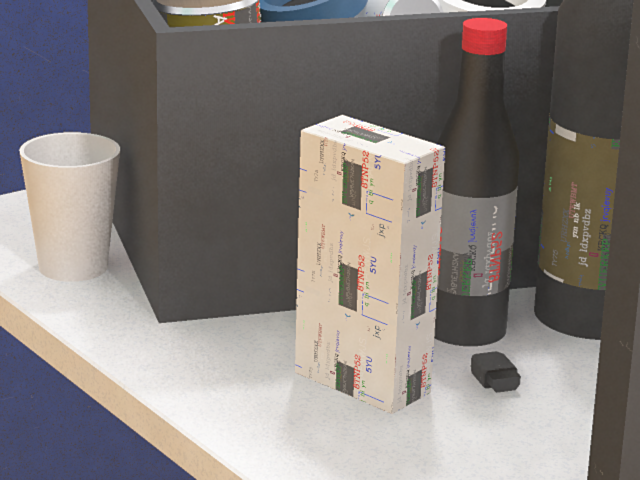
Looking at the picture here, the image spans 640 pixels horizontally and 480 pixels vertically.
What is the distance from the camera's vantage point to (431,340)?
1.25 metres

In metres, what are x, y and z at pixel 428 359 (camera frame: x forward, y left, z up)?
(1.248, -0.073, -0.081)

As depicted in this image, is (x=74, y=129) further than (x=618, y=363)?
Yes

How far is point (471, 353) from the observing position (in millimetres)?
1320

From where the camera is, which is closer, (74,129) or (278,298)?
(278,298)

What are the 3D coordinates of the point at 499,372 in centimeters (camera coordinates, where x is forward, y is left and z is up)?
(126.7, -12.3, -9.1)

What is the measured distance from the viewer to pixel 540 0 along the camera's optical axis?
1.52m

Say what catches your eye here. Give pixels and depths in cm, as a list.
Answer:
- bottle (477, 196): 128.4 cm
- plug (495, 371): 126.8 cm

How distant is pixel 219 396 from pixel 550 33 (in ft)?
1.18

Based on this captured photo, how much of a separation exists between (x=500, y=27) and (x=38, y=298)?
40.2 centimetres

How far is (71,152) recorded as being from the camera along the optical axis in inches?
56.49

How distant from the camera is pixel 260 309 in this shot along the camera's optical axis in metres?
1.37

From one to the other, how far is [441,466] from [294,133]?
28.1 cm

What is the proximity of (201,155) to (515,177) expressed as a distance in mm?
221

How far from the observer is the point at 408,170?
3.832 feet

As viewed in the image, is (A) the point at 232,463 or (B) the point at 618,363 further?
(A) the point at 232,463

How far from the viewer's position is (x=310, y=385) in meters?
1.27

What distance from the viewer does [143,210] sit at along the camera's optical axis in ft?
4.51
